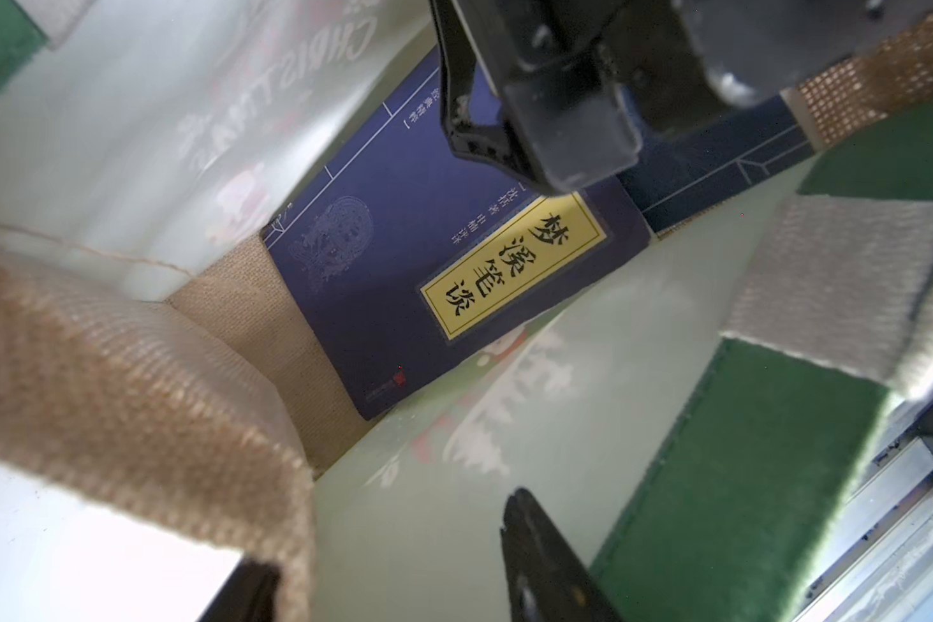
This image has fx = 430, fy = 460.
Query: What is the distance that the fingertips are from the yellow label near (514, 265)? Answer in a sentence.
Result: The fingertips are 15.9 cm from the yellow label near (514, 265).
